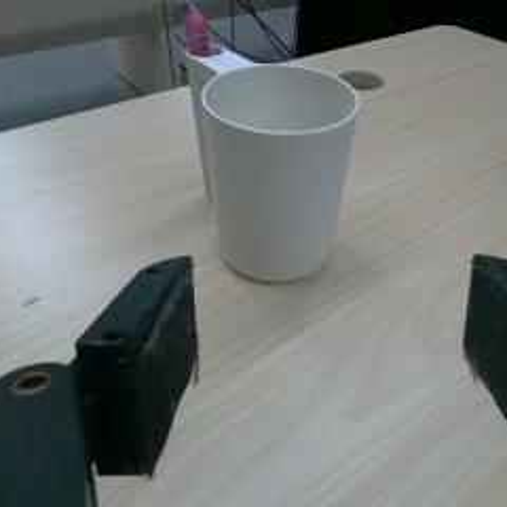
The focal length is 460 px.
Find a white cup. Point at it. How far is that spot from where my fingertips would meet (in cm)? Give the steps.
Where the fingertips would meet: pixel (335, 284), depth ~ 11.4 cm
White cup: pixel (277, 119), depth ~ 25.9 cm
Ahead = object depth - fingertip depth = 25.9 - 11.4 = 14.5 cm
Right of the fingertips ~ -2.0 cm
Down from the fingertips ~ -8.3 cm
Total distance = sqrt(ahead**2 + right**2 + down**2) = sqrt(14.5**2 + (-2.0)**2 + (-8.3)**2) = 16.8 cm
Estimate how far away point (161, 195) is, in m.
0.32
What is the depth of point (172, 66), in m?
1.60
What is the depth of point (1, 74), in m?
1.97
